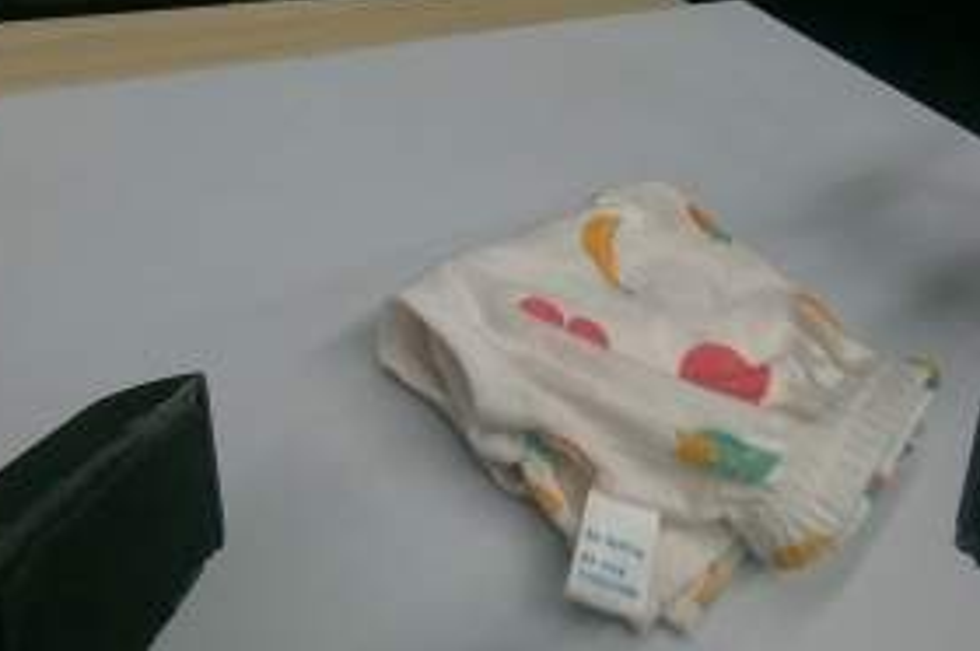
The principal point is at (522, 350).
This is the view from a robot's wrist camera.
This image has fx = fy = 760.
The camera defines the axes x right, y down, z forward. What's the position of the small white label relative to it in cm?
(2.2, 5.1, 19.1)
